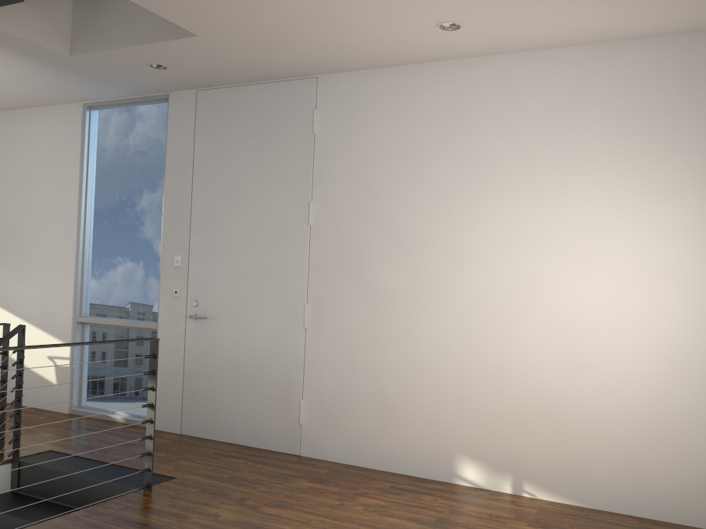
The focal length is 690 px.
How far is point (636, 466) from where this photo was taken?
3137 mm

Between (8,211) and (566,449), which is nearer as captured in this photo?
(566,449)

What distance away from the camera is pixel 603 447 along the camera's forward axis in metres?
3.21

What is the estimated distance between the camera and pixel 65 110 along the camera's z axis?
16.4 feet

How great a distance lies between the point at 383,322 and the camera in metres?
3.76

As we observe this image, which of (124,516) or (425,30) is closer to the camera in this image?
(124,516)

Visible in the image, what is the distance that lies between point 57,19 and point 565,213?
2896 mm

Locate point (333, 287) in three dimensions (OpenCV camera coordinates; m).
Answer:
(-0.11, 0.13, 3.91)

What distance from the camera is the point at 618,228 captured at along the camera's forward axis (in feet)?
10.6

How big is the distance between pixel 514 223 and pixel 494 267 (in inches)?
9.4

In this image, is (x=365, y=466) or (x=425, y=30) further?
(x=365, y=466)

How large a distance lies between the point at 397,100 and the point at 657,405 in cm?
202

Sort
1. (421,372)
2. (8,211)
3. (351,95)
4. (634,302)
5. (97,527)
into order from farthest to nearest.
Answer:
(8,211) > (351,95) > (421,372) > (634,302) > (97,527)

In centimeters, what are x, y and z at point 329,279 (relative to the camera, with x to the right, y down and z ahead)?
(-13, 9, 393)

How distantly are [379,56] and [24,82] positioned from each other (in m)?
2.39

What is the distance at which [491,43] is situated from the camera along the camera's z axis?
3383 mm

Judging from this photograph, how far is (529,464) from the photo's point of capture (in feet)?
11.0

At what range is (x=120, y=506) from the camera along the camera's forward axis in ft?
9.66

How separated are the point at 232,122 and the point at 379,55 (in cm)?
112

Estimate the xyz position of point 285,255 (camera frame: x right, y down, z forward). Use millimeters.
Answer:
(-396, -52, 4062)

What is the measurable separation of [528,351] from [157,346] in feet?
5.83

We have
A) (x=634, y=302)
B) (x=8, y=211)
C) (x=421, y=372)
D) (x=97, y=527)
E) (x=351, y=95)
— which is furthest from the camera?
(x=8, y=211)

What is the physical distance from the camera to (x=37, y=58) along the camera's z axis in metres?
3.95
